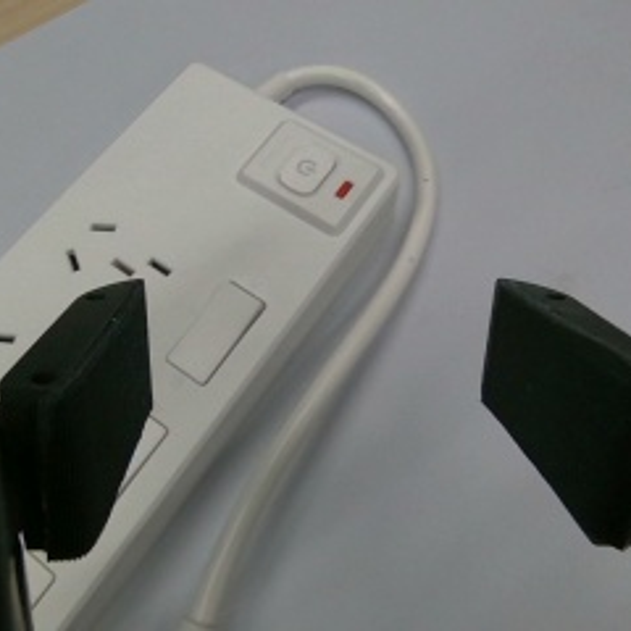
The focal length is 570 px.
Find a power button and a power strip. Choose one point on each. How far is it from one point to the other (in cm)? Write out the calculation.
Power button: at (306, 169), depth ≈ 17.6 cm
Power strip: at (230, 206), depth ≈ 17.5 cm
Gap across the image ≈ 2.6 cm
Depth gap = 17.6 - 17.5 = 0.1 cm
Distance = sqrt(gap across the image^2 + depth gap^2) = sqrt(2.6^2 + 0.1^2) = 2.6 cm
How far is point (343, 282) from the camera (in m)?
0.179
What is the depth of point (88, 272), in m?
0.169
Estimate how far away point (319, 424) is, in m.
0.173
